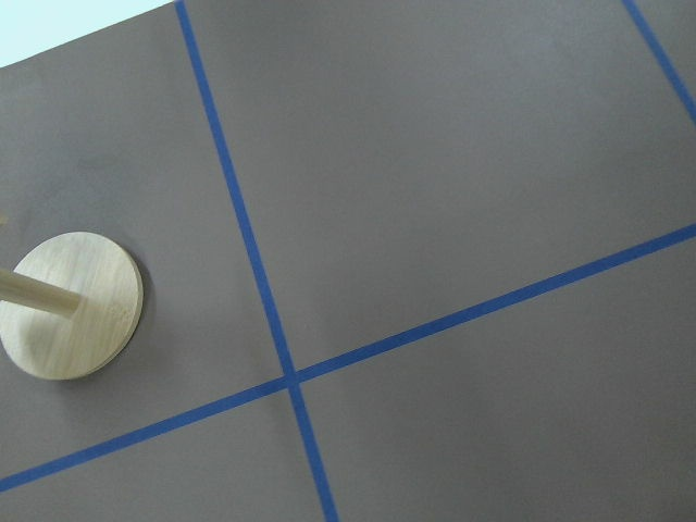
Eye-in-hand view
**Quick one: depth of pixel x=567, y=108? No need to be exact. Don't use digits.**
Forty-five centimetres

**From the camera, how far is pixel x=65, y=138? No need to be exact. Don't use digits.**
Forty-nine centimetres

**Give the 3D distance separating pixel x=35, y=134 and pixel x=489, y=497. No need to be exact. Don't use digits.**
Fifty-two centimetres

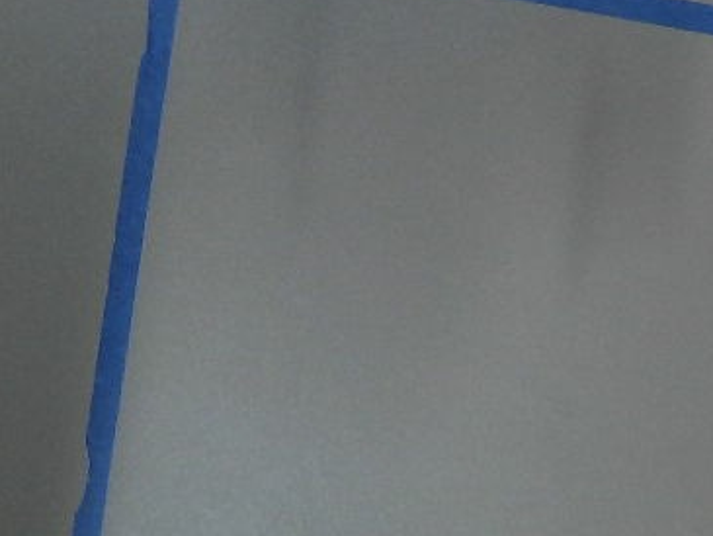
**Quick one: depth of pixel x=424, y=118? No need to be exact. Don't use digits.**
Thirty-one centimetres

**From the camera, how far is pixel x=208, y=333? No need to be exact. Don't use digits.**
Thirty-one centimetres

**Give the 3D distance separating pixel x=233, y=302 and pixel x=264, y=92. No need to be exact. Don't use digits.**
Seven centimetres

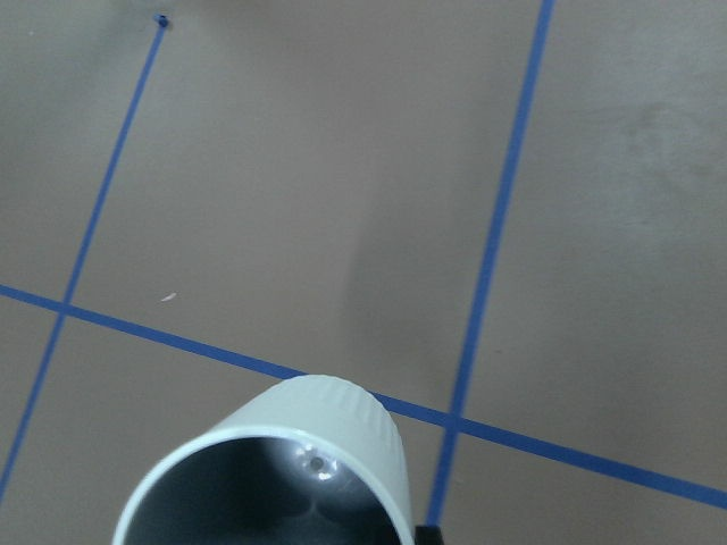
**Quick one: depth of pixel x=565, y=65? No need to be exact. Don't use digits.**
Forty-one centimetres

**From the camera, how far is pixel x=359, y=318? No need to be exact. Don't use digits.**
Forty-one centimetres

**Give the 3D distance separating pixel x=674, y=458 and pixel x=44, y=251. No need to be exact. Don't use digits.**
Fifty-eight centimetres

